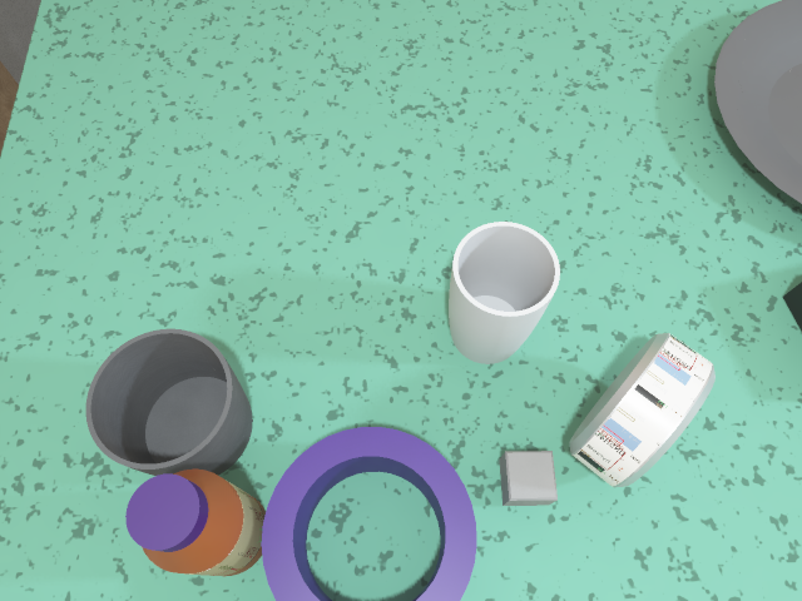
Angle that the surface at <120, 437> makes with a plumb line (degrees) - 3°
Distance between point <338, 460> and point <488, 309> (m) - 0.110 meters
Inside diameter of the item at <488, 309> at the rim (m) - 0.051 meters
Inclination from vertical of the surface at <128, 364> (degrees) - 2°
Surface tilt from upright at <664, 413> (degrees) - 73°
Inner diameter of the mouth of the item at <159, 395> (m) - 0.069 meters
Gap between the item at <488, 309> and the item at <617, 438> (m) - 0.053 meters
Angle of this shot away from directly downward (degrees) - 25°
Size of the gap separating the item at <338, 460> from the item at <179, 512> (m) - 0.006 meters
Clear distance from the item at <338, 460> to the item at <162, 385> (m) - 0.036 meters
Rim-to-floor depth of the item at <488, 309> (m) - 0.081 meters
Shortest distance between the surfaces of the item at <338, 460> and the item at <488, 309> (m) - 0.065 meters
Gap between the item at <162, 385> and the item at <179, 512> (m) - 0.007 meters
